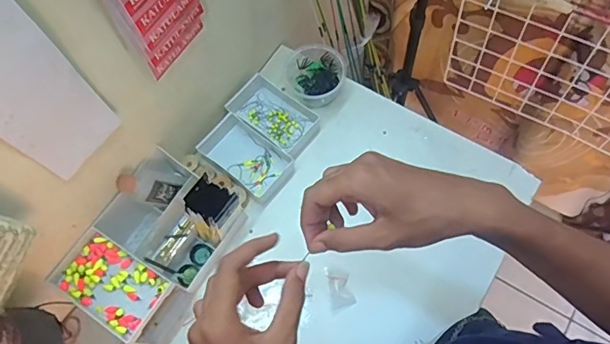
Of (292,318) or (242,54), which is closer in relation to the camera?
(292,318)

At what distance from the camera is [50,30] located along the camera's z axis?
45.6 cm

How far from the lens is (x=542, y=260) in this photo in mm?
358

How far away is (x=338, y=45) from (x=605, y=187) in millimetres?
867

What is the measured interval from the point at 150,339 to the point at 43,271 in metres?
0.17

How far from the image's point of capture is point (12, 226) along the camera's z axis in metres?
0.48

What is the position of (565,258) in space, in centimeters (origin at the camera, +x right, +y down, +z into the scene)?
(18.8, 6.3, 34.4)

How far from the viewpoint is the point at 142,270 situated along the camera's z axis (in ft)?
2.11

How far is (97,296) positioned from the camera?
634mm

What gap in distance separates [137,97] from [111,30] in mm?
107

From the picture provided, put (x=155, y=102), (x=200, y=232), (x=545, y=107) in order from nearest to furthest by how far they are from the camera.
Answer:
1. (x=155, y=102)
2. (x=200, y=232)
3. (x=545, y=107)

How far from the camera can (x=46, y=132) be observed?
485 mm

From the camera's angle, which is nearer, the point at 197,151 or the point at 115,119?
the point at 115,119

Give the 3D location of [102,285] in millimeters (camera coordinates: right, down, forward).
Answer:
(-266, 149, 640)

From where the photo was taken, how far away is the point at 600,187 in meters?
1.24

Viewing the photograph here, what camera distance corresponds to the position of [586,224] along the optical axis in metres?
1.31

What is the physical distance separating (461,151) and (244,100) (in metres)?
0.36

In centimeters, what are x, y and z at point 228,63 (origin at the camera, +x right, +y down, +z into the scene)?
(-12.1, -17.2, 76.3)

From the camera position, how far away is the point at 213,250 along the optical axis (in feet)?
2.37

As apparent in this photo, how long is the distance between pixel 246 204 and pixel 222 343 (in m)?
0.43

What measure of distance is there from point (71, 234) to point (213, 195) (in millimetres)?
189

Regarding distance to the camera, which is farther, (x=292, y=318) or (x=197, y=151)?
(x=197, y=151)

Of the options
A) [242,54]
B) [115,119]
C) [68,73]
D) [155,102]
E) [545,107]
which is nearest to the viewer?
[68,73]
